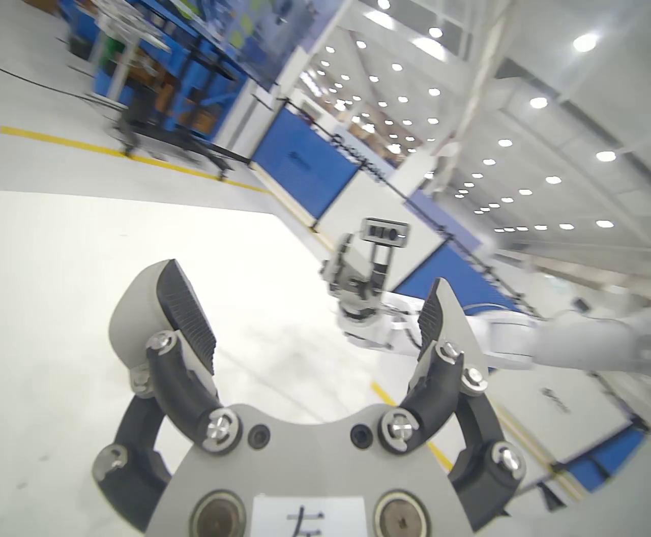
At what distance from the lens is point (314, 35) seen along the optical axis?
2.916m

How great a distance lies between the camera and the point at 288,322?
516 millimetres

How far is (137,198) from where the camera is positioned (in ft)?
5.270

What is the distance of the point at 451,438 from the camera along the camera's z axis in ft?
6.559

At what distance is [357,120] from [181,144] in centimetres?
461.2

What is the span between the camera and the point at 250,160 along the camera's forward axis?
391.0 cm

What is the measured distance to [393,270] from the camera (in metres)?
3.249

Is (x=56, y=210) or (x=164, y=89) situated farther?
(x=164, y=89)

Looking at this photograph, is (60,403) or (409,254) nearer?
(60,403)

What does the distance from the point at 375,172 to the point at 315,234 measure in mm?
1192

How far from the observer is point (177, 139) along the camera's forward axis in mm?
2292

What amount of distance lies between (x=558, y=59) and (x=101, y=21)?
508.4 centimetres

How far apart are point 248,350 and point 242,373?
4.3 cm

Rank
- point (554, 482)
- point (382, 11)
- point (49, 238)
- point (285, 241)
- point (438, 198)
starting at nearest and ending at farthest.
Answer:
point (49, 238) → point (285, 241) → point (554, 482) → point (382, 11) → point (438, 198)

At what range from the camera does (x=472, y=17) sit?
8.687 ft

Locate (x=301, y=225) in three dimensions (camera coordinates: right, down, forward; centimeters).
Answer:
(-22.2, -64.5, 360.4)

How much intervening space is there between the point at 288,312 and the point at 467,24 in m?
4.317

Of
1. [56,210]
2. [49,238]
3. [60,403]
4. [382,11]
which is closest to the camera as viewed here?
[60,403]

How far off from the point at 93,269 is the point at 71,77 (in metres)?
3.334

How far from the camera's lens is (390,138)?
18.585 feet

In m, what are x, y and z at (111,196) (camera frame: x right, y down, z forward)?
(-1.287, -0.458, 1.460)

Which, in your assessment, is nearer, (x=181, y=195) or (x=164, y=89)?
(x=181, y=195)

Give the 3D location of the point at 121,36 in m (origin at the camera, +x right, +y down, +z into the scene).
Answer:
(-2.020, -2.395, 2.230)
